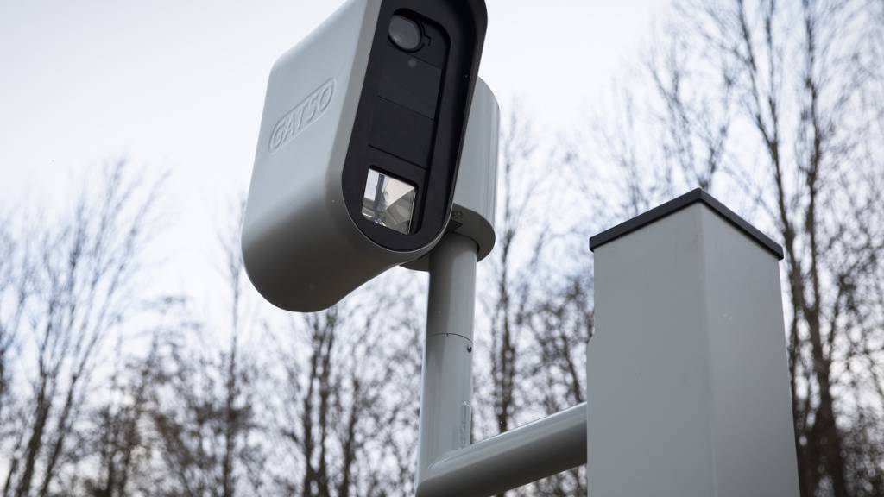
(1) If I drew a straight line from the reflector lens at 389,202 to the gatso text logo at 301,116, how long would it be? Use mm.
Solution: approx 309mm
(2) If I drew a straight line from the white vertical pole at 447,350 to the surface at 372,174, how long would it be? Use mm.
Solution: approx 653mm
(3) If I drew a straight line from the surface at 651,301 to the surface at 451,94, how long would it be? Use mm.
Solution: approx 716mm
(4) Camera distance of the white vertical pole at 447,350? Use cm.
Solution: Looks like 304.7cm.
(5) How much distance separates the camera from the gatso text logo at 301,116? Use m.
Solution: Maybe 2.712m.
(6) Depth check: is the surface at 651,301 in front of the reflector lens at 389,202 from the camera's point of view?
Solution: yes
